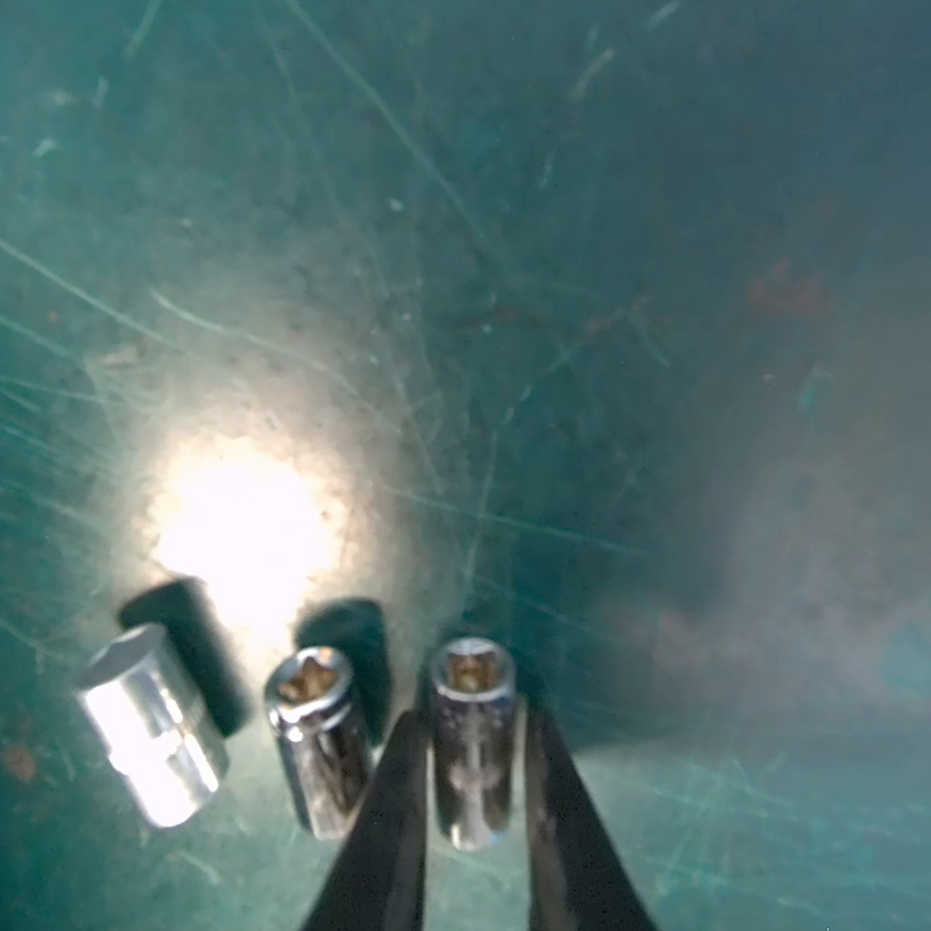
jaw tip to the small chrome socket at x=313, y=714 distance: 27 mm
